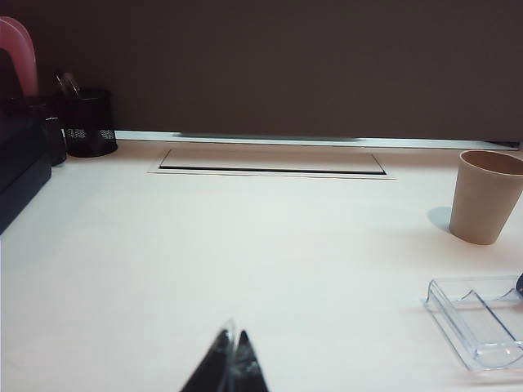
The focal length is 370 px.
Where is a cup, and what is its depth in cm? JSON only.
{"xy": [486, 196], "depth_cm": 39.2}
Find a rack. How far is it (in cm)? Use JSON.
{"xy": [478, 321], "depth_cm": 31.6}
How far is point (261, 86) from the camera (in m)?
0.653
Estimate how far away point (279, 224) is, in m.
0.450
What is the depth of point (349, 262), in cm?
38.8
